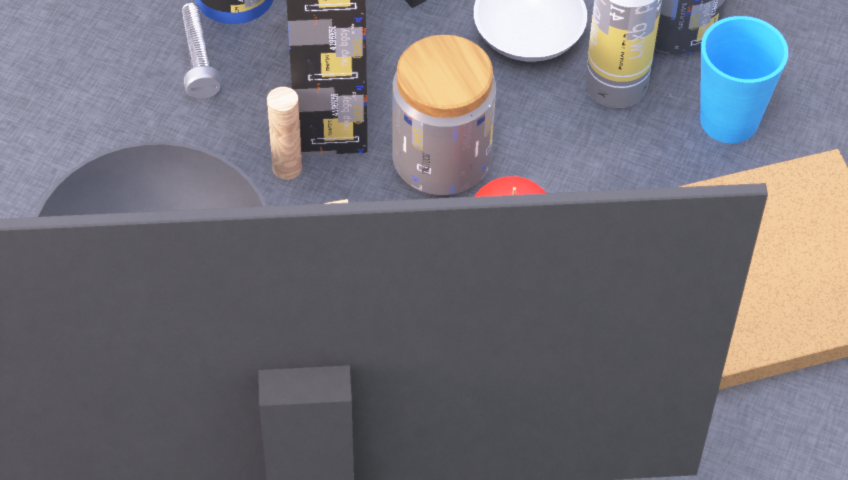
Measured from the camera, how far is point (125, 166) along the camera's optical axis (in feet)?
5.331

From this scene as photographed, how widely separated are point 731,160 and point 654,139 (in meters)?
0.065

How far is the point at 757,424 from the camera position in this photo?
1.551 m

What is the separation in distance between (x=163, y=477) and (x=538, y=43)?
0.585m

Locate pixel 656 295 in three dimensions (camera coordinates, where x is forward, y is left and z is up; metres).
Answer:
(1.210, -0.136, -0.032)

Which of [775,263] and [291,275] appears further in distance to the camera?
[775,263]

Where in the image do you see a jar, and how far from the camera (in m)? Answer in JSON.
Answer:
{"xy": [443, 114], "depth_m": 1.582}

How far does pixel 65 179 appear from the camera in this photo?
1597 mm

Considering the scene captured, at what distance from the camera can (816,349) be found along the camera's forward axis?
1.565 m

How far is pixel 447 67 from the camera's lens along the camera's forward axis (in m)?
1.597

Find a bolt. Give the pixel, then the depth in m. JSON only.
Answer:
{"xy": [200, 71], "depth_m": 1.700}

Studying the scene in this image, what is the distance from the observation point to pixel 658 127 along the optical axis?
171.2cm

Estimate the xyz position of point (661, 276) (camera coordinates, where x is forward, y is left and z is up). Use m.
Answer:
(1.194, -0.137, -0.021)

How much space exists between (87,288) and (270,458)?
187 mm

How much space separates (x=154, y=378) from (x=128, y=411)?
1.66 inches

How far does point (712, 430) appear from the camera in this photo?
1.547 m

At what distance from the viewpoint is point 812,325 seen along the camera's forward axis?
157.8 centimetres

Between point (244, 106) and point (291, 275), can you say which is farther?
point (244, 106)
